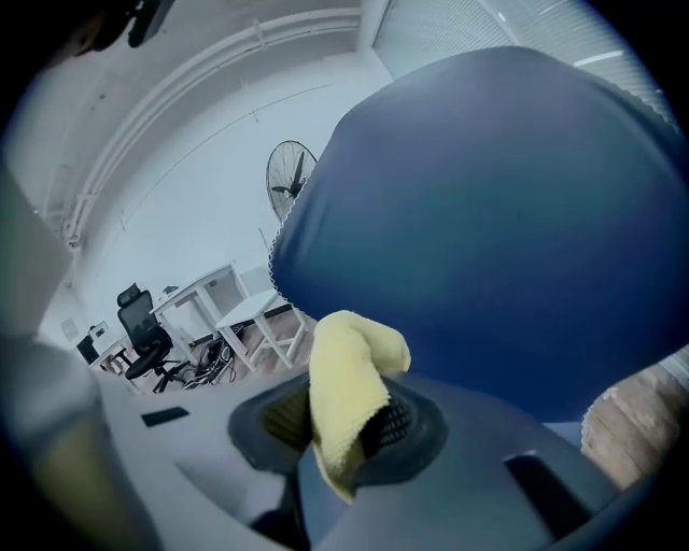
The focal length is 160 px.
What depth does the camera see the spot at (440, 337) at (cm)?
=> 12.7 centimetres
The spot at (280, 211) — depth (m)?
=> 1.396 metres
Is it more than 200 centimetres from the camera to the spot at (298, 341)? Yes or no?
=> no
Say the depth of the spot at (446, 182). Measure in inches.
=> 3.8 inches
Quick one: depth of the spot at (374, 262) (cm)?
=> 14.9 centimetres
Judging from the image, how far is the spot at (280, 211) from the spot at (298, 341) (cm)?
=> 115.8 centimetres
